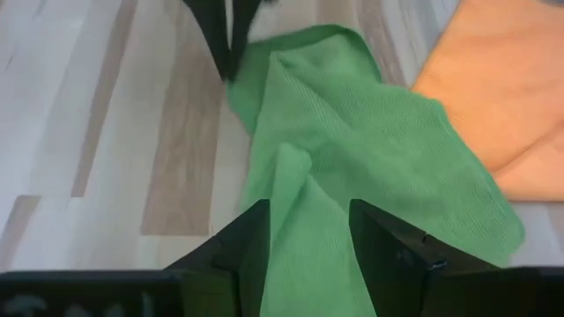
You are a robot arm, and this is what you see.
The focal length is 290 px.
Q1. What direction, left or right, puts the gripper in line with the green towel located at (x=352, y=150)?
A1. right

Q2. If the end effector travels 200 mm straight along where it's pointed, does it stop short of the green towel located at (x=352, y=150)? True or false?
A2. false

